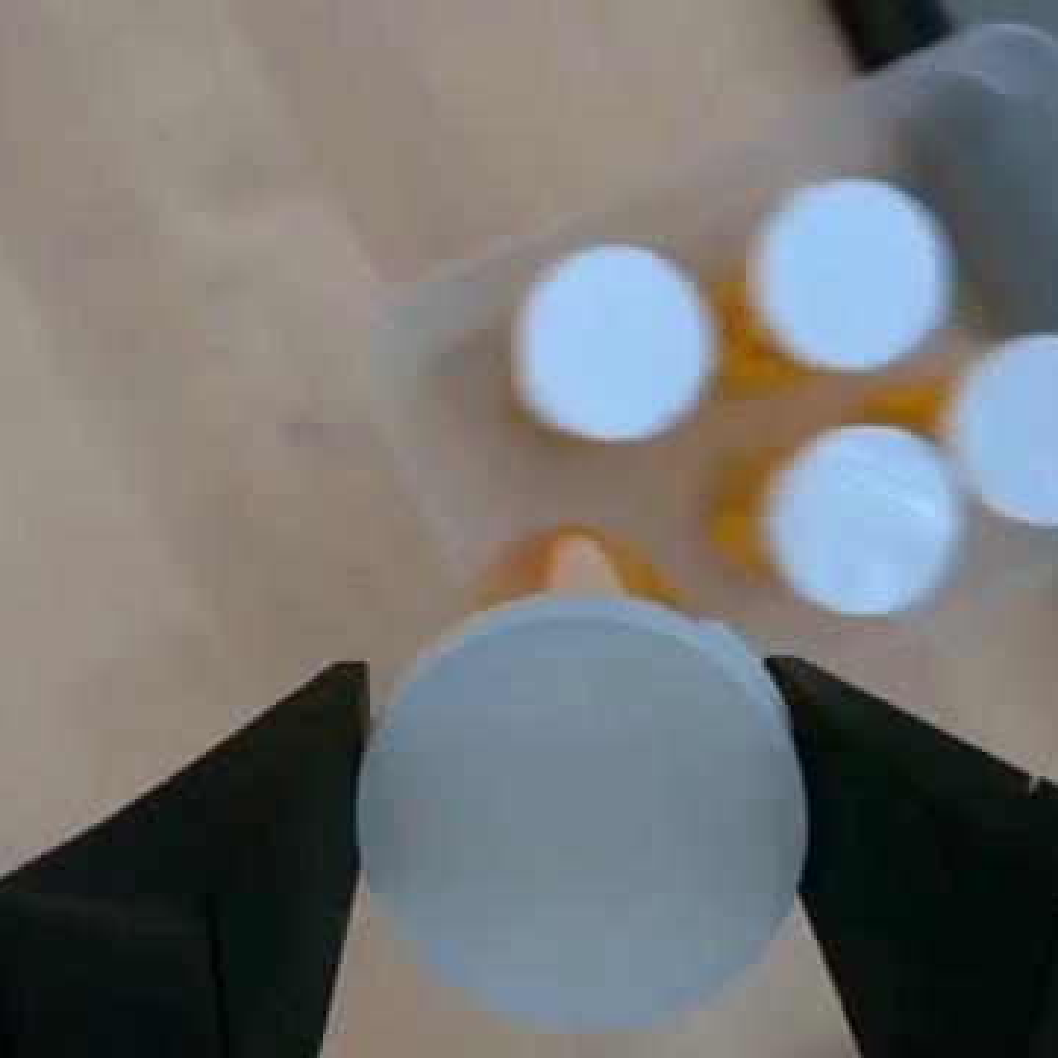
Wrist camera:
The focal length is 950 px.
Input: Please work out how wide the white cap at [618, 321] is.
Output: Roughly 0.045 m
Input: How far does the white cap at [618, 321] lie from the point of view of this shot?
Output: Roughly 0.217 m
